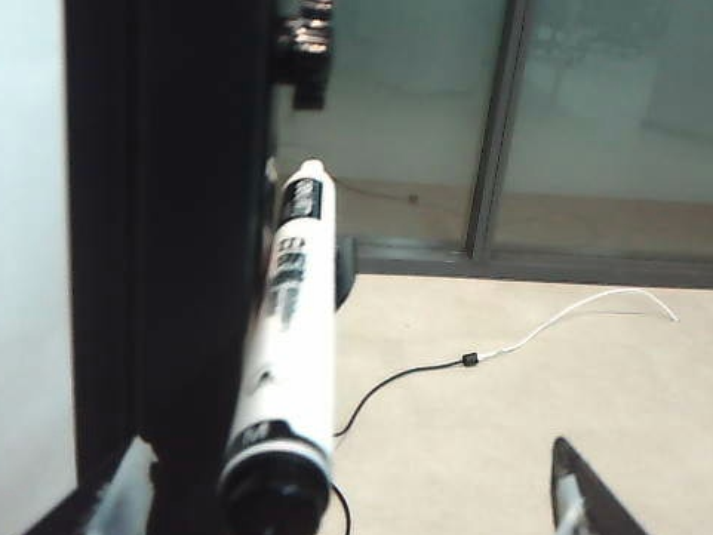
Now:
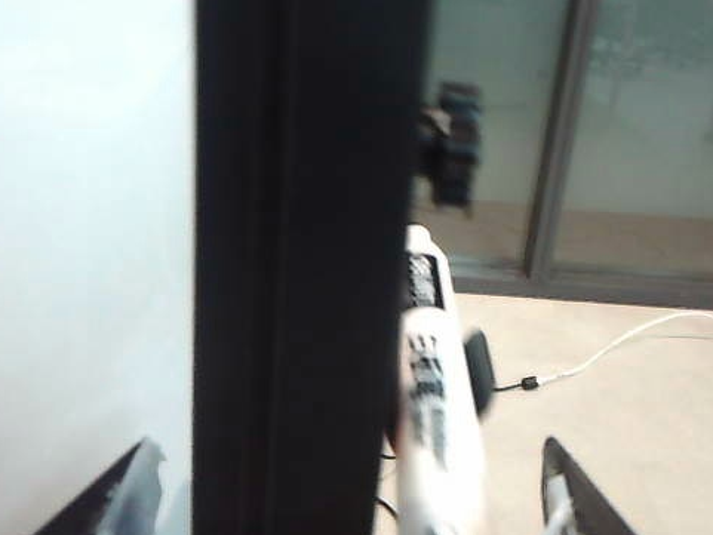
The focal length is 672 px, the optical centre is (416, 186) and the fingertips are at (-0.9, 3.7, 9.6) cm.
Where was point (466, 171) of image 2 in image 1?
[324, 75]
